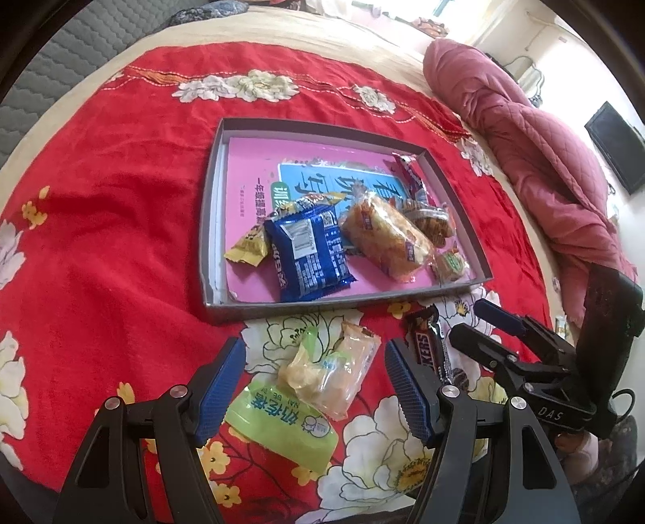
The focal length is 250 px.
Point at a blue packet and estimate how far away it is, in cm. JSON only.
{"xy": [310, 260], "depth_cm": 18.4}
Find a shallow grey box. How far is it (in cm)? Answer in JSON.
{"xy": [222, 310], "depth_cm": 15.3}
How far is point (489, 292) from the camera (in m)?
0.27
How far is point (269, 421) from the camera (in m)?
0.15
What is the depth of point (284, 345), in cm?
17.9
